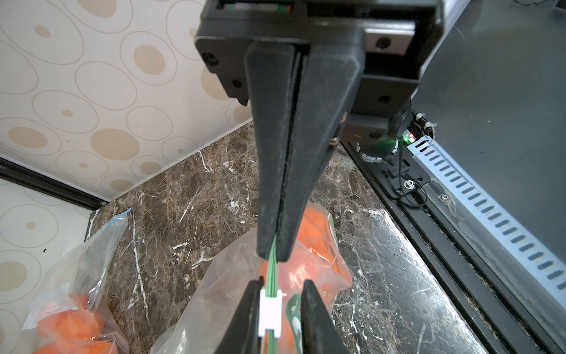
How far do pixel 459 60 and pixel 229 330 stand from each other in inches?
23.55

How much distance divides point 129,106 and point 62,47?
0.138 meters

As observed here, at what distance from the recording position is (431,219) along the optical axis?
0.312 meters

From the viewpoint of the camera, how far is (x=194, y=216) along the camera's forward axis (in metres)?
0.460

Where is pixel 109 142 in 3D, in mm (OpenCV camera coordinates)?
(-461, -84, 533)

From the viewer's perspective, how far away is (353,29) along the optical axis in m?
0.076

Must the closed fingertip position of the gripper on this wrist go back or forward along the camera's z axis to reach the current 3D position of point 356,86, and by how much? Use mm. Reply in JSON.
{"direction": "back", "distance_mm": 21}

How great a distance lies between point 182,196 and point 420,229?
504 millimetres

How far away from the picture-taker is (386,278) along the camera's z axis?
292mm

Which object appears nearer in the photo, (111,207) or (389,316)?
(389,316)

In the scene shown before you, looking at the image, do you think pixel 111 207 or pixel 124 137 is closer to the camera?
pixel 124 137

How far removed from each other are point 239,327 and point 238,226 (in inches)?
13.97

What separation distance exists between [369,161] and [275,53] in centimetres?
34.1

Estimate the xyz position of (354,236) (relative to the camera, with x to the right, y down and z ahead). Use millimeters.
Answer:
(123, 95, 332)

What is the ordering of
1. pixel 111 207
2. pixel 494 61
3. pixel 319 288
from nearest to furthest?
pixel 319 288 < pixel 494 61 < pixel 111 207

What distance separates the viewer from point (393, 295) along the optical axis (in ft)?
0.920

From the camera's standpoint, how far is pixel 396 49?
0.082m

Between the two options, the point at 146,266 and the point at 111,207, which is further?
the point at 111,207

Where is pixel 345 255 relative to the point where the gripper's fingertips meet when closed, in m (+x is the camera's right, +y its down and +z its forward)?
(0.105, 0.071, 0.227)

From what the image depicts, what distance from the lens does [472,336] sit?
239 mm

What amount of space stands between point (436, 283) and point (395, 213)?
101 mm

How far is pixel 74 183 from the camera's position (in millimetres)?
580

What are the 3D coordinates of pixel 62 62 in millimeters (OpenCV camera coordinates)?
(-430, -209, 390)

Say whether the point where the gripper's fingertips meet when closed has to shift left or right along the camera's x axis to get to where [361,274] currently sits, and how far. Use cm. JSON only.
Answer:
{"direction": "right", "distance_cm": 12.4}

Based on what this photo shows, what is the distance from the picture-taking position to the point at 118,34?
1.276 feet

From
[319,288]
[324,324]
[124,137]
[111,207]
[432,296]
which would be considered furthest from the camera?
[111,207]

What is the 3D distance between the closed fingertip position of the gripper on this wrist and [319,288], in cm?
12.6
